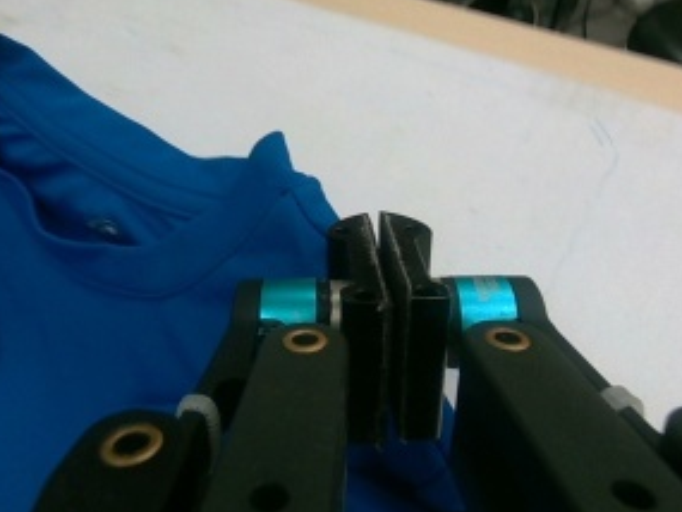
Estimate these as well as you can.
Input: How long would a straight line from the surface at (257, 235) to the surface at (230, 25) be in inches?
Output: 10.2
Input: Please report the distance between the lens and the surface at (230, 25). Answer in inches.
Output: 14.3
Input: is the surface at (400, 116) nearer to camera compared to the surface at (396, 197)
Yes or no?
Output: No.
